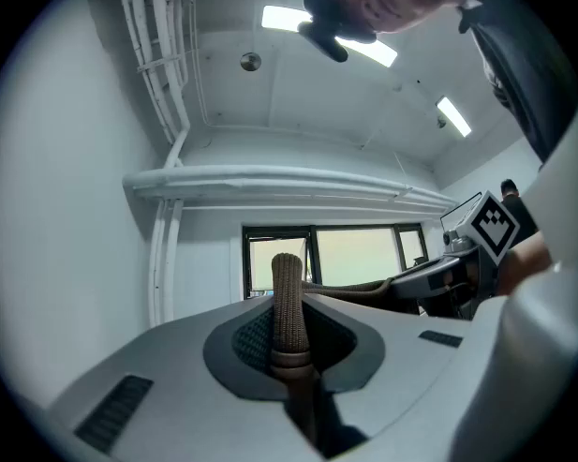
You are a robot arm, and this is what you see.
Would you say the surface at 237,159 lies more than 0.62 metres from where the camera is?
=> Yes.
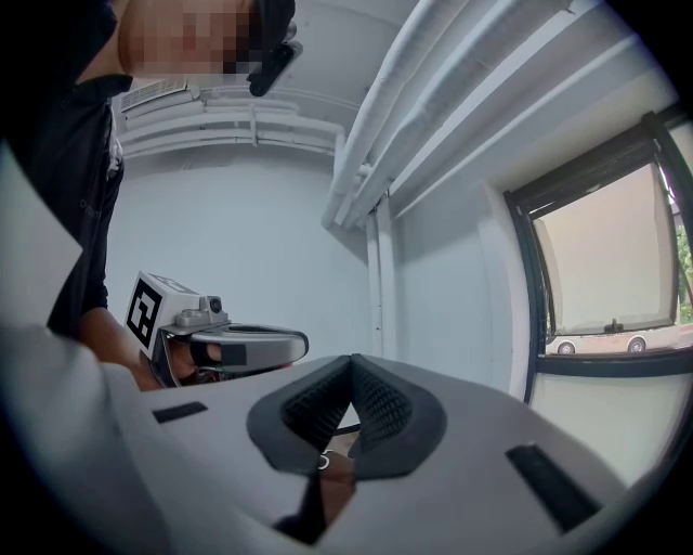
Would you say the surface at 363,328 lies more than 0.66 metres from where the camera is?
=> Yes.
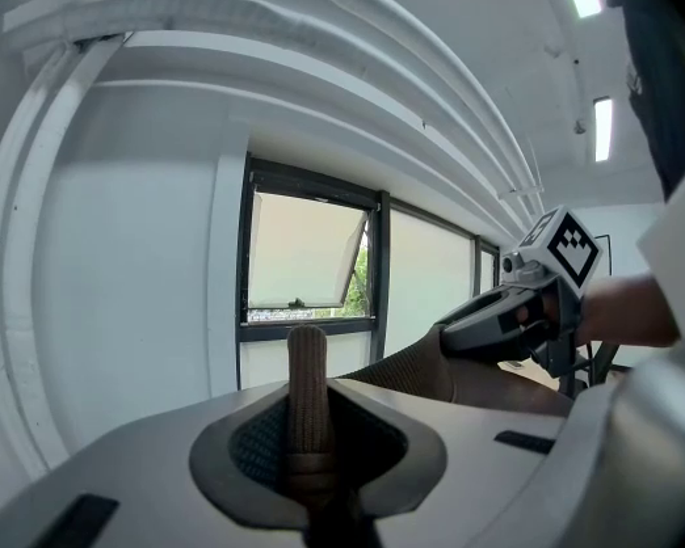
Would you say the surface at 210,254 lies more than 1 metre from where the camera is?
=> No.
